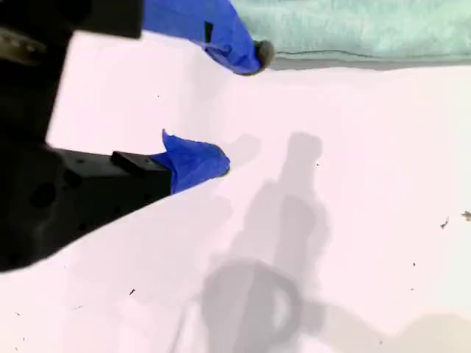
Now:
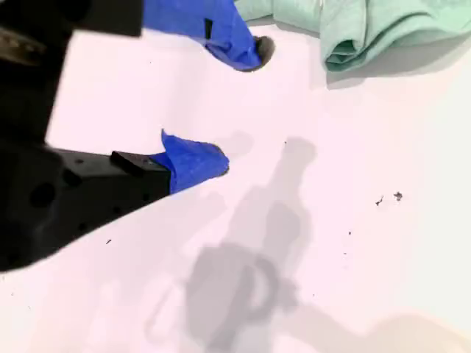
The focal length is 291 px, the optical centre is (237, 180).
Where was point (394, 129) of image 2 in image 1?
[446, 138]
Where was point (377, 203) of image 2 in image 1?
[441, 226]
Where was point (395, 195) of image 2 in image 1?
[463, 215]
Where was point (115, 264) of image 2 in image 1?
[140, 319]
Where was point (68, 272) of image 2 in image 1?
[88, 332]
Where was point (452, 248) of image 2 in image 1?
out of view
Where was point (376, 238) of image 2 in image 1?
[447, 268]
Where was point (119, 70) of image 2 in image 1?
[125, 109]
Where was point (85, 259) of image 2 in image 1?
[105, 317]
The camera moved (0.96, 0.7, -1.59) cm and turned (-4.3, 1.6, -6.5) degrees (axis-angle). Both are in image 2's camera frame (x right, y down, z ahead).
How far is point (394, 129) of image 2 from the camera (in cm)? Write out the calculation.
Match in image 1: (446, 138)
Lens distortion: small
Without the rotation = (446, 138) rotated by (4.3, -1.6, 6.5) degrees = (441, 140)
Disparity in x = 441 - 394 = 47 px
Pixels from centre = 441 - 237 = 204 px
Depth = (focal length * move right - pixels from centre * move ahead) / disparity = (291 * 0.96 - 204 * (-1.59)) / 47 = (279.36 - (-324.36)) / 47 = 603.72 / 47 = 12.8 cm
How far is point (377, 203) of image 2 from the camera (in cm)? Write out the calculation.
Match in image 1: (441, 226)
Lens distortion: small
Without the rotation = (441, 226) rotated by (4.3, -1.6, 6.5) degrees = (422, 225)
Disparity in x = 422 - 377 = 45 px
Pixels from centre = 422 - 237 = 185 px
Depth = (focal length * move right - pixels from centre * move ahead) / disparity = (291 * 0.96 - 185 * (-1.59)) / 45 = (279.36 - (-294.15)) / 45 = 573.51 / 45 = 12.7 cm
